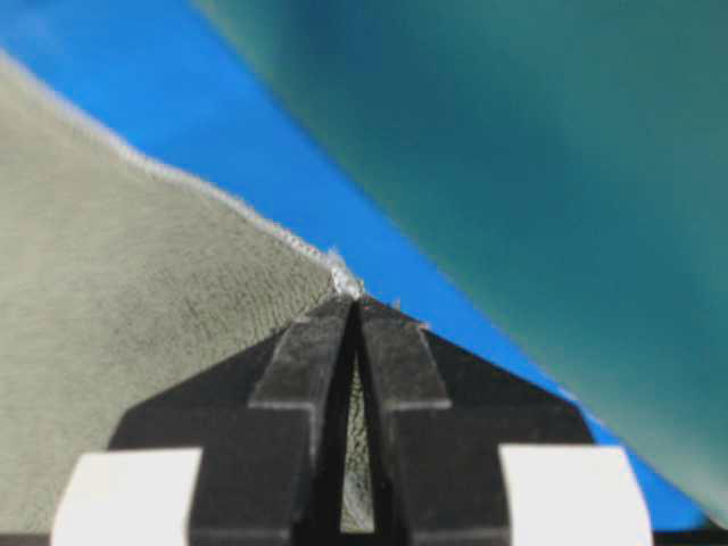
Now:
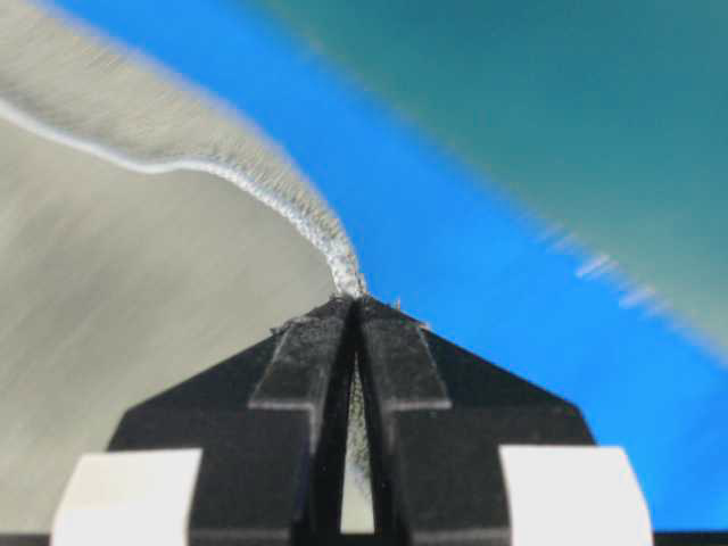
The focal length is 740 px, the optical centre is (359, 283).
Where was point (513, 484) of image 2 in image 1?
on the gripper
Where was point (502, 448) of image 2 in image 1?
on the gripper
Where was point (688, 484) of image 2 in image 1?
out of view
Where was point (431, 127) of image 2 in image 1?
[469, 289]
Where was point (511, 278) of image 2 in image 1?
hidden
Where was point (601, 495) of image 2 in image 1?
on the gripper
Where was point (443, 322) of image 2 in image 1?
hidden
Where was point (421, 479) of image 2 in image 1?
on the gripper
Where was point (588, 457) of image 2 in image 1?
on the gripper
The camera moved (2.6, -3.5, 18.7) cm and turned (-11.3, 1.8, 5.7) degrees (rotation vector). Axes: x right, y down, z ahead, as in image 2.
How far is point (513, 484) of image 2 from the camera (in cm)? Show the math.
Same point in image 1: it moves with the camera, so can't triangulate
Estimated depth ≈ 7.7 cm
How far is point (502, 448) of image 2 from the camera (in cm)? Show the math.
Same point in image 1: it moves with the camera, so can't triangulate
Estimated depth ≈ 7.8 cm
